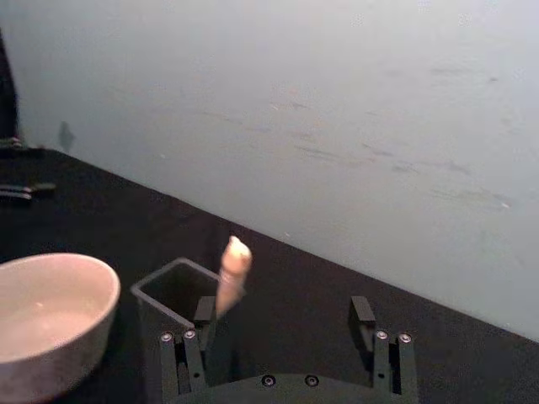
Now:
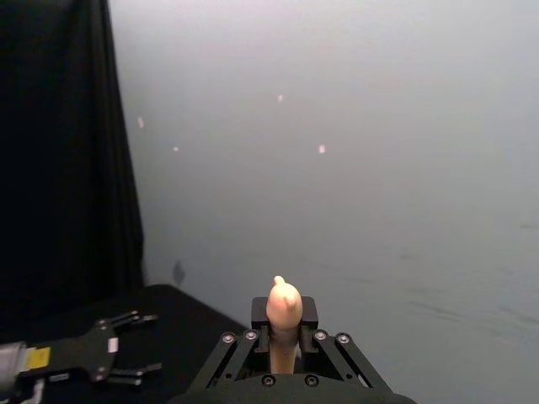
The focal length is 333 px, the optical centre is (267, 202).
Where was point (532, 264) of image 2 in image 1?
[393, 110]
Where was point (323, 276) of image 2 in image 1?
[224, 129]
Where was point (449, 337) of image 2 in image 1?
[324, 176]
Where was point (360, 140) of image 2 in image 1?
out of view
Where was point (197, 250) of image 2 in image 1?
[89, 108]
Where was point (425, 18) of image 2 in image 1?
out of view
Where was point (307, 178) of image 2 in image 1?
[216, 24]
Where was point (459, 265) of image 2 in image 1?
[341, 113]
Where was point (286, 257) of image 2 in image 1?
[189, 111]
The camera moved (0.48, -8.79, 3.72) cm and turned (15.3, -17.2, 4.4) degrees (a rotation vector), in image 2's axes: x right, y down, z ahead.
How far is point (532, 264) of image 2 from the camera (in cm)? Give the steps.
Match in image 1: (393, 110)
Lens distortion: small
Corrected for the turn = (393, 110) rotated by (-15.3, 17.2, -4.4) degrees = (512, 179)
Shift in y = 179 - 264 = -85 px
Pixels from centre = 179 - 202 = -23 px
Depth = (focal length * move down - pixels from centre * move ahead) / shift = (333 * (-8.79) - (-23) * 3.72) / (-85) = (-2927.07 - (-85.56)) / (-85) = -2841.51 / (-85) = 33.4 cm
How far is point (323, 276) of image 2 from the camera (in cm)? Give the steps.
Match in image 1: (224, 129)
Lens distortion: small
Corrected for the turn = (224, 129) rotated by (-15.3, 17.2, -4.4) degrees = (323, 219)
Shift in y = 219 - 276 = -57 px
Pixels from centre = 219 - 202 = 17 px
Depth = (focal length * move down - pixels from centre * move ahead) / shift = (333 * (-8.79) - 17 * 3.72) / (-57) = (-2927.07 - 63.24) / (-57) = -2990.31 / (-57) = 52.5 cm
